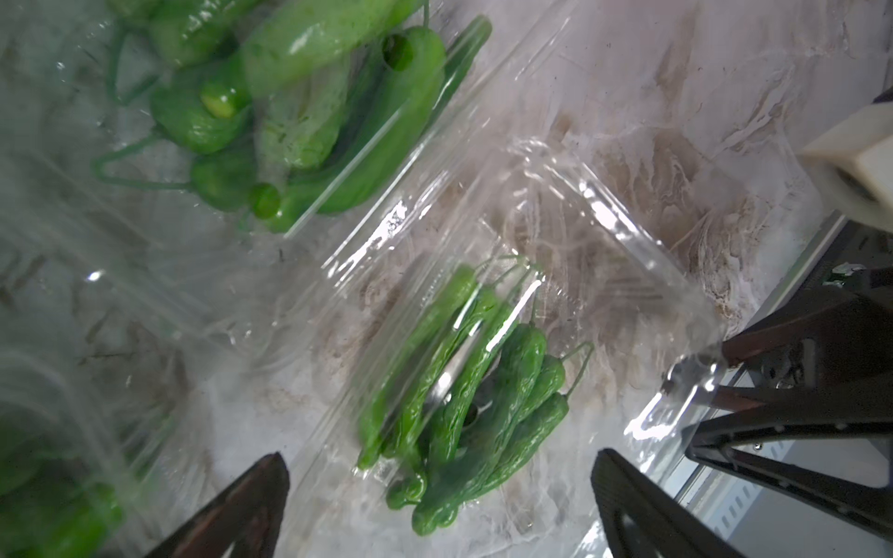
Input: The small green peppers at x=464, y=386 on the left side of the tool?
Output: no
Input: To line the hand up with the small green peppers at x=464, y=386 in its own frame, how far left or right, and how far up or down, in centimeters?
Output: right by 1.1 centimeters; down by 2.1 centimeters
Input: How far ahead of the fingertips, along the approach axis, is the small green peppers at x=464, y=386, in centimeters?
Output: roughly 5.3 centimeters
